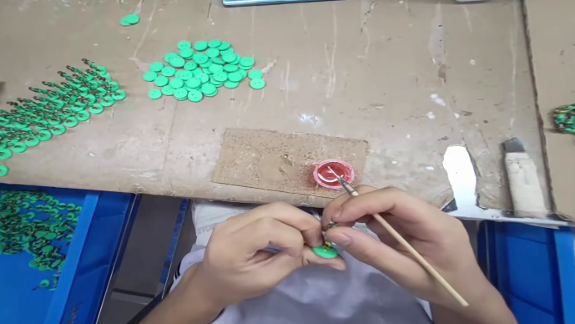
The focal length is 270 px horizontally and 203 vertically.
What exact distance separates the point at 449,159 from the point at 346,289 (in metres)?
0.234

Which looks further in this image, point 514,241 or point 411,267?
point 514,241

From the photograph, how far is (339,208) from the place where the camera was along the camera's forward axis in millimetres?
188

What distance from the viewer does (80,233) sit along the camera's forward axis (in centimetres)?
37.9

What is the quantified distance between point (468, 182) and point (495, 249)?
0.329 metres

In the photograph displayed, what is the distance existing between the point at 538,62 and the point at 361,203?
1.085ft

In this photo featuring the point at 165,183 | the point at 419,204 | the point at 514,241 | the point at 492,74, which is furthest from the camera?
the point at 514,241

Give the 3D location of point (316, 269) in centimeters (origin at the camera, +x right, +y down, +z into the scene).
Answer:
(3.4, 18.0, 36.0)

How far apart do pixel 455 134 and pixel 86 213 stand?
52.2 cm

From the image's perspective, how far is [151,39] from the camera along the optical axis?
31.1 centimetres

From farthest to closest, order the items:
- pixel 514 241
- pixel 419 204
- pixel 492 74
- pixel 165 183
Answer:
pixel 514 241 > pixel 492 74 > pixel 165 183 > pixel 419 204

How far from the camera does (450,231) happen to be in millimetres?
179

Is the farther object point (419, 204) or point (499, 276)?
point (499, 276)

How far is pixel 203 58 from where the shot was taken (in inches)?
12.14

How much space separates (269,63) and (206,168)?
7.28 inches

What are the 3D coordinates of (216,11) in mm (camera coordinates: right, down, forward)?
(-94, -261, 323)

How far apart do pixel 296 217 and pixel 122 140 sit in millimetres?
247

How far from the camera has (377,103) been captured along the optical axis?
0.317 m

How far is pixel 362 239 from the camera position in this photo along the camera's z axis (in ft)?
0.597

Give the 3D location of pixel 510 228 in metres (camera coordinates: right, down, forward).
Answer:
(0.371, 0.148, 0.519)

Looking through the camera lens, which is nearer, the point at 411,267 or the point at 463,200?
the point at 411,267

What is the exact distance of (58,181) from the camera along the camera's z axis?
0.285m

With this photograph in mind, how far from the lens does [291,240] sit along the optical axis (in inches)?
6.80
